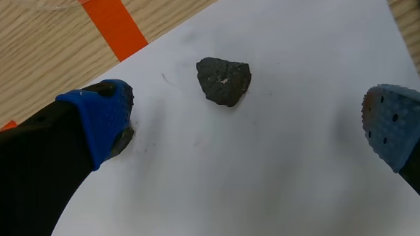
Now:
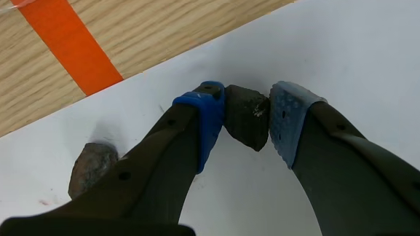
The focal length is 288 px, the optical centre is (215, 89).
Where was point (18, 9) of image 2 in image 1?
[81, 4]
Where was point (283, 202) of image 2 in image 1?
[296, 174]
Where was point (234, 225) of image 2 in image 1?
[252, 198]
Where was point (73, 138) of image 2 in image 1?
hidden
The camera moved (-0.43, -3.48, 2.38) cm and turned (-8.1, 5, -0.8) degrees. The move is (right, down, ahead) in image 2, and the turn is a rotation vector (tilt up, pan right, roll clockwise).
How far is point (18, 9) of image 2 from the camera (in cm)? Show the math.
Match in image 1: (81, 4)
Lens distortion: small
With the camera's turn undone = (81, 4) rotated by (8.1, -5, 0.8) degrees = (42, -50)
Shift in y = -50 - 9 = -59 px
Pixels from centre = -50 - 89 = -139 px
Depth = (focal length × move down - pixels from centre × move ahead) / shift = (288 × (-3.48) - (-139) × 2.38) / (-59) = (-1002.24 - (-330.82)) / (-59) = -671.42 / (-59) = 11.4 cm
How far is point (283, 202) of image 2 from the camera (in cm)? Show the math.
Match in image 1: (296, 174)
Lens distortion: small
With the camera's turn undone = (296, 174) rotated by (8.1, -5, 0.8) degrees = (267, 131)
Shift in y = 131 - 202 = -71 px
Pixels from centre = 131 - 89 = 42 px
Depth = (focal length × move down - pixels from centre × move ahead) / shift = (288 × (-3.48) - 42 × 2.38) / (-71) = (-1002.24 - 99.96) / (-71) = -1102.2 / (-71) = 15.5 cm
